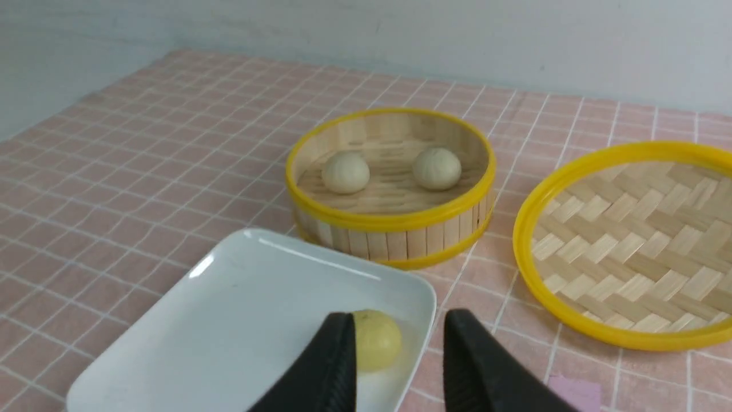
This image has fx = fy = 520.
[request] Is the basket near [400, 225] thinner than 5 in across? (yes/no)
[reply] no
[request] Which side of the image would the basket near [400, 225] move toward on its way to the plate near [199, 358], the left or the right?
[reply] left
[request] Does the basket near [400, 225] need to move down or up in the image so that it reaches the plate near [199, 358]?
[reply] down
